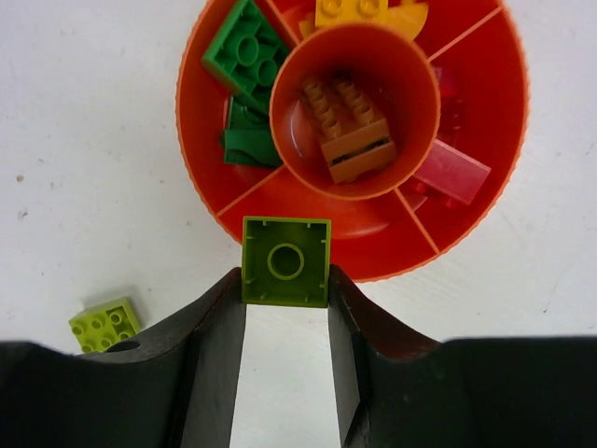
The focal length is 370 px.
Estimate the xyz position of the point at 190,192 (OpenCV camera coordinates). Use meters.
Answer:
(-0.078, -0.024, 0.263)

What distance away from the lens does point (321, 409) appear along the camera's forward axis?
300 mm

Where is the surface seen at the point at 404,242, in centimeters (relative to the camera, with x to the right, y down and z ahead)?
(5.3, 0.8, 18.9)

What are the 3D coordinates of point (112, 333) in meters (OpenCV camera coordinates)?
(-0.140, 0.080, 0.273)

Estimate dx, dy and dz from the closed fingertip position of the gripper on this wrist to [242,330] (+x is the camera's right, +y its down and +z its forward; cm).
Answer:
(-1.6, 1.9, -1.5)

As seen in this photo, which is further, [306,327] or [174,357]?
[306,327]

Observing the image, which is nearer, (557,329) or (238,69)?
(238,69)

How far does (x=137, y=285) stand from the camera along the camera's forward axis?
283mm

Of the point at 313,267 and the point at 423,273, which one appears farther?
the point at 423,273

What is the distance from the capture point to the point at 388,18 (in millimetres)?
168

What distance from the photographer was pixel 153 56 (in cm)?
24.3

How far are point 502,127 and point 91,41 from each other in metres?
0.255

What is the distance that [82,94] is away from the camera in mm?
251

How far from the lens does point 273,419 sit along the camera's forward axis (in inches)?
12.00

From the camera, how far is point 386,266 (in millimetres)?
176

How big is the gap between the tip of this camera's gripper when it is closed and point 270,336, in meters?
0.154

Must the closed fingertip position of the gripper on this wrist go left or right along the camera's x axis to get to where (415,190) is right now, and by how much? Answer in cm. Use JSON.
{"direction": "right", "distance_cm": 5.9}

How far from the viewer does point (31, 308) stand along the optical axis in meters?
0.293

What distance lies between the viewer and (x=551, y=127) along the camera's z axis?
240 mm

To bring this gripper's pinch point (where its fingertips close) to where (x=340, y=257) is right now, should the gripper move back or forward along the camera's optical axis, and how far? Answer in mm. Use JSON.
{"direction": "forward", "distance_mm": 48}

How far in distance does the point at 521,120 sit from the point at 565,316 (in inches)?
7.53

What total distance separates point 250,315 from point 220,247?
0.058m

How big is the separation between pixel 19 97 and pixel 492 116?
300 millimetres

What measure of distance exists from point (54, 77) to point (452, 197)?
0.876 feet

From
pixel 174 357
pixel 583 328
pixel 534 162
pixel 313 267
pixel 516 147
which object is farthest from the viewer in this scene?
pixel 583 328

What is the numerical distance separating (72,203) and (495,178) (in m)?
0.277

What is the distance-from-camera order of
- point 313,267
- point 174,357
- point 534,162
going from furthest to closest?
1. point 534,162
2. point 313,267
3. point 174,357
